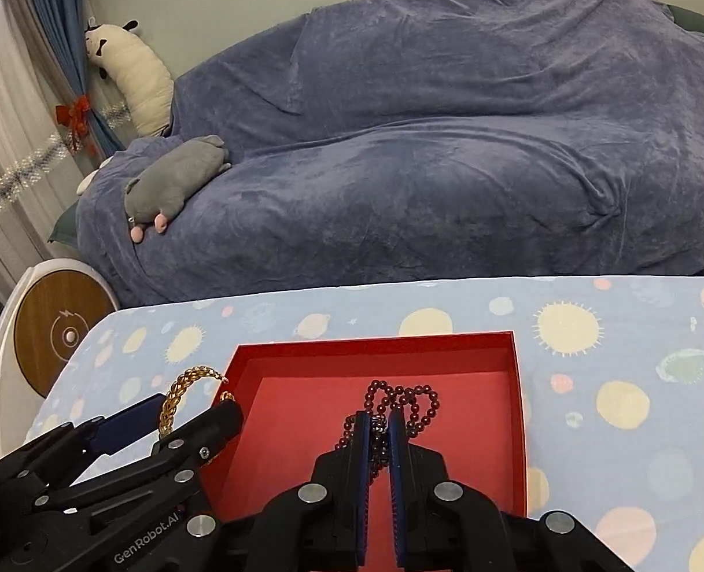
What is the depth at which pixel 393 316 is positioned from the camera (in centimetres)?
36.2

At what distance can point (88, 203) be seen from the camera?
1012mm

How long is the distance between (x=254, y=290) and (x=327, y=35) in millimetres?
921

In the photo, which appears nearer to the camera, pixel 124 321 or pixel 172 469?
pixel 172 469

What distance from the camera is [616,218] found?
0.615 meters

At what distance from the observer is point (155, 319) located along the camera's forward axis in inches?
20.50

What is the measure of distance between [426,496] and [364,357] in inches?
8.85

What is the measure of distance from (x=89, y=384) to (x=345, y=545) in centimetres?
58.7

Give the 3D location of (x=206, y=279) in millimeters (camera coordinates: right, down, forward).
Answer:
(-423, -28, 984)

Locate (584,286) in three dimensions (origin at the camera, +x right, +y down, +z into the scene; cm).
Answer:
(23.6, -0.7, 31.3)

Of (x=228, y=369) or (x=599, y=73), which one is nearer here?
(x=228, y=369)

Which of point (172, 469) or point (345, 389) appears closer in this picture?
point (172, 469)

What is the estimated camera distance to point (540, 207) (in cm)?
67.0

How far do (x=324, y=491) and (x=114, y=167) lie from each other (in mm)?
1507

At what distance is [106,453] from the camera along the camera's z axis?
0.467 feet

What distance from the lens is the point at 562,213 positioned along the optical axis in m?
0.661

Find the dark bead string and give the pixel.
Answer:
(401, 403)

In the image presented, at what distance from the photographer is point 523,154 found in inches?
26.84
